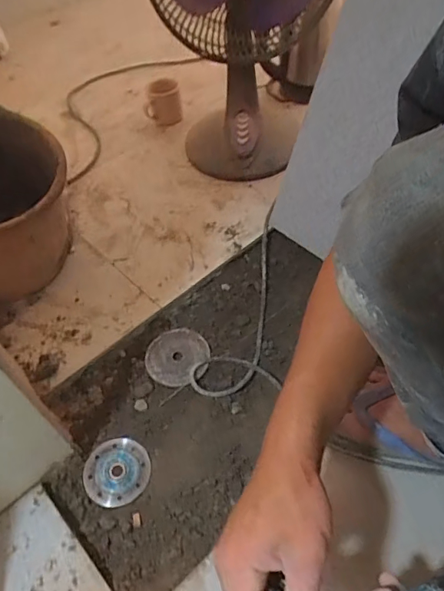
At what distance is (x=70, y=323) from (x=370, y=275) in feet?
1.975

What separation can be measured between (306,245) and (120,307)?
1.121ft

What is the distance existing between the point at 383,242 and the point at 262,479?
20.2 cm

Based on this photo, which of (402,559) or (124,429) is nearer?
(402,559)

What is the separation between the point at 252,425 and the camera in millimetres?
652

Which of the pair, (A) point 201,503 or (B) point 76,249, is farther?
(B) point 76,249

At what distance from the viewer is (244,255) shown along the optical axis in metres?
0.819

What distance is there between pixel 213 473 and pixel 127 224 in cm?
48.5

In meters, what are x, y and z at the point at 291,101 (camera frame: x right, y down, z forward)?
(0.162, -0.452, 1.075)

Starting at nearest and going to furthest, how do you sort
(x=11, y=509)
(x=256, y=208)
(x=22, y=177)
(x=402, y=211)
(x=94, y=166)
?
(x=402, y=211), (x=11, y=509), (x=22, y=177), (x=256, y=208), (x=94, y=166)

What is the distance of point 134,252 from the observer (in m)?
0.829

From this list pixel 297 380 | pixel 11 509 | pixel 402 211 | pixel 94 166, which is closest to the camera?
pixel 402 211

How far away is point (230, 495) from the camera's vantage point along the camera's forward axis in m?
0.586

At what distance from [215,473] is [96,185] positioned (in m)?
0.618

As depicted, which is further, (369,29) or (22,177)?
(22,177)

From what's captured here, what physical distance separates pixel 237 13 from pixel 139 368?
22.59 inches

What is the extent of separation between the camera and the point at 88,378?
0.716 m

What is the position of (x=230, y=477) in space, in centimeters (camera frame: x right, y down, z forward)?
(1.1, 23.4, 59.5)

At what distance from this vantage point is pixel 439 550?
50.7cm

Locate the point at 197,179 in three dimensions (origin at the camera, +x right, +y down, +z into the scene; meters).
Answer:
(-0.049, -0.232, 0.926)

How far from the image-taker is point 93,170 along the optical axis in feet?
3.226

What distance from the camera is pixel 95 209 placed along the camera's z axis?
904mm

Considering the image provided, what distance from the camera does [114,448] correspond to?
0.631 meters
